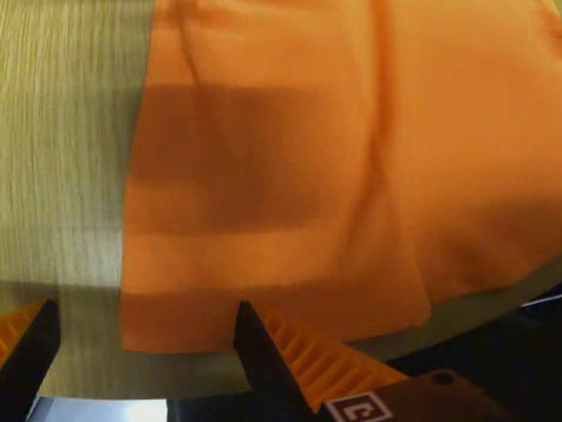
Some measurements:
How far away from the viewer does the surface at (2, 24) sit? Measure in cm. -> 11.3 cm or so.
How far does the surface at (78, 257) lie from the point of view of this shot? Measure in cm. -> Estimated at 13.2 cm.
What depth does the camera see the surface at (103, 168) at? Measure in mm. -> The depth is 134 mm.
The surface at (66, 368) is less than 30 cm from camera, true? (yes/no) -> Yes.
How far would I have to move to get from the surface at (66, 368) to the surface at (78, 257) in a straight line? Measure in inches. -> The distance is about 2.4 in.
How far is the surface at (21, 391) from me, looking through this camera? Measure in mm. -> The surface at (21, 391) sits about 85 mm away.
